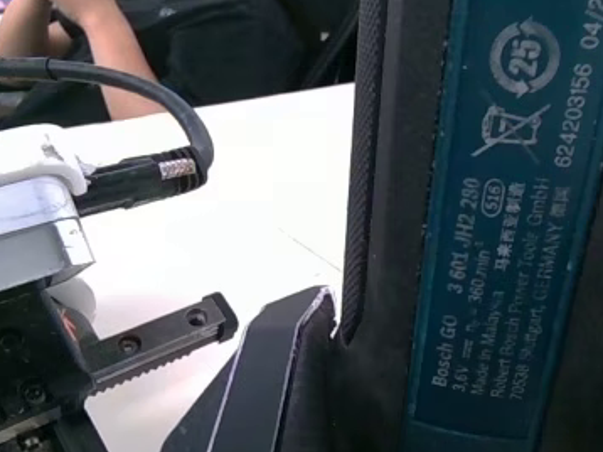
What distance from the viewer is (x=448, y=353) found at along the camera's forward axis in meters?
0.067

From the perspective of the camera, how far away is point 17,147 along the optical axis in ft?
0.384

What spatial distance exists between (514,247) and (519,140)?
10 millimetres

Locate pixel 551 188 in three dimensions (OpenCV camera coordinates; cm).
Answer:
(2.3, -0.4, 5.9)

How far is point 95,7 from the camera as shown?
949mm

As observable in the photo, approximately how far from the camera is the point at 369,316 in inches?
2.81

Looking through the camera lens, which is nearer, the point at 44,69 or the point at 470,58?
the point at 470,58

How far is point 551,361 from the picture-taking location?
0.065 metres

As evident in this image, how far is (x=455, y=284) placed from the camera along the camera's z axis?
0.064 meters

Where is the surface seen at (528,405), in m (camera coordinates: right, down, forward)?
(0.024, 0.019, 0.067)

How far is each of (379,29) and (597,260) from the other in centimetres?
3.1

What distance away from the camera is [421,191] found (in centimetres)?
6.4

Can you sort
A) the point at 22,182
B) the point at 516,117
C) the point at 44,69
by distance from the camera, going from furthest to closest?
1. the point at 44,69
2. the point at 22,182
3. the point at 516,117

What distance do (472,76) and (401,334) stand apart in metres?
0.027

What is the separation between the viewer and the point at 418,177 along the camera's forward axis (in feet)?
0.209

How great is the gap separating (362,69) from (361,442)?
1.68 inches

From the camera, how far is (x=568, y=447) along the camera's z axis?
6.9 centimetres

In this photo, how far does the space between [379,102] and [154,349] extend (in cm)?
13.1

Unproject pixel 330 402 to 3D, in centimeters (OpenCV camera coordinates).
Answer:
(0.4, 2.2, 8.0)

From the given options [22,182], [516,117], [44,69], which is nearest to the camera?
[516,117]

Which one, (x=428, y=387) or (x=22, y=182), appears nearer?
(x=428, y=387)

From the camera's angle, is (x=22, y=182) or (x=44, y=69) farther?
(x=44, y=69)
